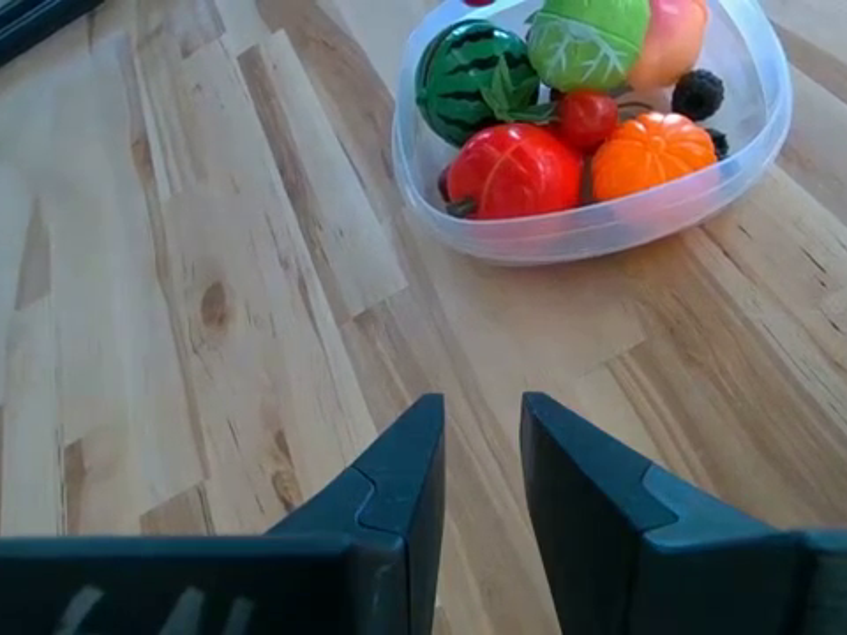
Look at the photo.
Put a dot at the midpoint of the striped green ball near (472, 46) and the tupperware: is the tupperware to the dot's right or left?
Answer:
right
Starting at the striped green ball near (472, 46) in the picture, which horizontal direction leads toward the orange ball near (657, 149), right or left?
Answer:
right
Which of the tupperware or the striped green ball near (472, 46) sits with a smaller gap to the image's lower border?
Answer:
the tupperware
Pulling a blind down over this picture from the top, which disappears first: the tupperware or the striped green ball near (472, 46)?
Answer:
the striped green ball
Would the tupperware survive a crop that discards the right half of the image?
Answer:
no
